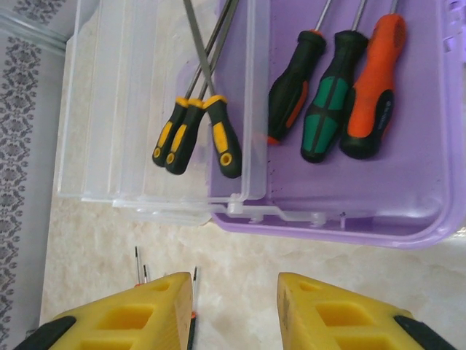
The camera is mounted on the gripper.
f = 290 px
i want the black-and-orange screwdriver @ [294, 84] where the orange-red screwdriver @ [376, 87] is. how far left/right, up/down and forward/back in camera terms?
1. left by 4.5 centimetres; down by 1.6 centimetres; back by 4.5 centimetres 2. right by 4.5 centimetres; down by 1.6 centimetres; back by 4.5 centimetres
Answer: 2.
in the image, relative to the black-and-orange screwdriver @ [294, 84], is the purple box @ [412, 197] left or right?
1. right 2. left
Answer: 1.
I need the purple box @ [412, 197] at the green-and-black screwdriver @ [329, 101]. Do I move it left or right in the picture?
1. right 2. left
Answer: 2.
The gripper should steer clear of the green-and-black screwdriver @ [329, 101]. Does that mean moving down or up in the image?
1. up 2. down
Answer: 2.
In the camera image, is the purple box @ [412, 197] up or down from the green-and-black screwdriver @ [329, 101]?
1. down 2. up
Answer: 1.
